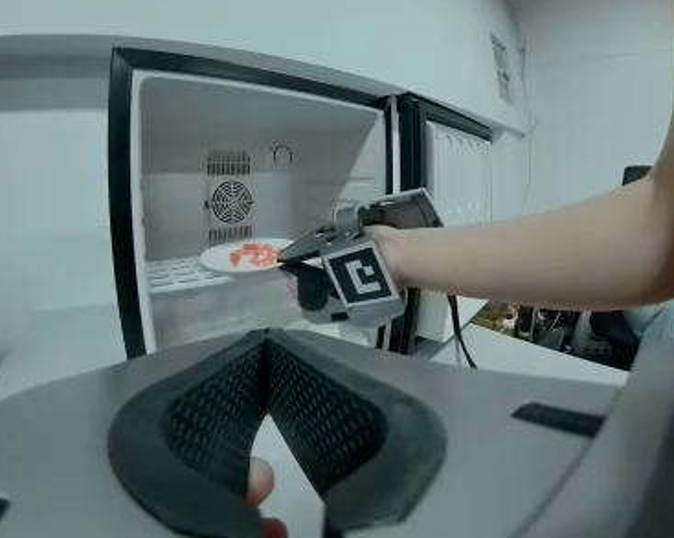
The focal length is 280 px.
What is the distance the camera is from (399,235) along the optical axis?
26.2cm

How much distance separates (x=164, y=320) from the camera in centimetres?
45.5

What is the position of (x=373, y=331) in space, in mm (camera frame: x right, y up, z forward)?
(69, -115, 539)

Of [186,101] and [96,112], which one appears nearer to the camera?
[186,101]

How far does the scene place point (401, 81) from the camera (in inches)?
40.51

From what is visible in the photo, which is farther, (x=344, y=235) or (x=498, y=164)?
(x=498, y=164)

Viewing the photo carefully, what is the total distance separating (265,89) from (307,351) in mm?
299

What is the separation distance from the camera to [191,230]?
448 millimetres

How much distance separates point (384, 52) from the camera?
3.061ft

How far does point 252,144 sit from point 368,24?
0.853m

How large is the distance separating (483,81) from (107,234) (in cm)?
230.5

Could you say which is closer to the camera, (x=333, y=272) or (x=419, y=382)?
(x=419, y=382)

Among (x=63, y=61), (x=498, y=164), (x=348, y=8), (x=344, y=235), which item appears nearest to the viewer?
(x=344, y=235)

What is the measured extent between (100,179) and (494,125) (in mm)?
2462

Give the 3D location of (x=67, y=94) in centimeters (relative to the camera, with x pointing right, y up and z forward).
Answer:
(-69.7, 43.1, 40.5)

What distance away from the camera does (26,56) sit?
27.4cm

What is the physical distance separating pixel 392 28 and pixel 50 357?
1.603 meters

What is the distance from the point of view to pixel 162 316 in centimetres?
45.2

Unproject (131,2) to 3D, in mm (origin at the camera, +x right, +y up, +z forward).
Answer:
(-466, 629, 341)

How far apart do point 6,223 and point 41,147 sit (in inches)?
9.16

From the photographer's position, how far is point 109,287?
63.3cm

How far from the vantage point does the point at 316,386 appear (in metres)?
0.090

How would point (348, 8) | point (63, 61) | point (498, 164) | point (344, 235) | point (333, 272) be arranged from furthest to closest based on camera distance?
point (498, 164) → point (348, 8) → point (63, 61) → point (344, 235) → point (333, 272)
